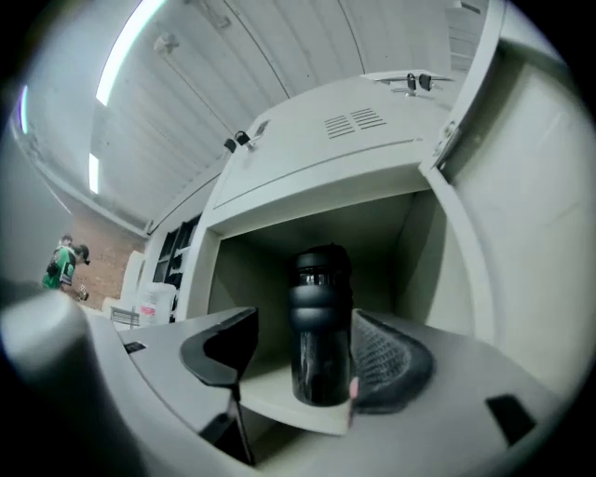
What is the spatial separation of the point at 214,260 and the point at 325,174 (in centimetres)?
17.4

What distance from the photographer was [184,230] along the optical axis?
99.55 inches

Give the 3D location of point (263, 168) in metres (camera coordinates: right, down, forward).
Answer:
(-0.051, -0.095, 0.175)

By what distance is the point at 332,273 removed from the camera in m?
0.159

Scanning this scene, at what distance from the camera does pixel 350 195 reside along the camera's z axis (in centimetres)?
11.7

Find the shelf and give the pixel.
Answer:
(271, 396)

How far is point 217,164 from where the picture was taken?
1763 mm

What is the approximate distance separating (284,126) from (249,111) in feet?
5.493

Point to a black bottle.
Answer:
(318, 327)

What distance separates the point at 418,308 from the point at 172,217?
3783 mm

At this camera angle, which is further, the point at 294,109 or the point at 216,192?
the point at 294,109

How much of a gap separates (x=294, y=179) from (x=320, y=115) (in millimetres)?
160

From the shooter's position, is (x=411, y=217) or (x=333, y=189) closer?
(x=333, y=189)

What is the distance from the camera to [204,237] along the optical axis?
171 millimetres

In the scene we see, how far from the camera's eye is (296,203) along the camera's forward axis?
13.2 centimetres

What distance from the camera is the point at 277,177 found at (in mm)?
148

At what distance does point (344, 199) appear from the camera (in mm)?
122

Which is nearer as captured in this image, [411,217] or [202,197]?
[411,217]

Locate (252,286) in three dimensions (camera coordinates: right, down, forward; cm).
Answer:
(-8.2, 8.2, 22.7)
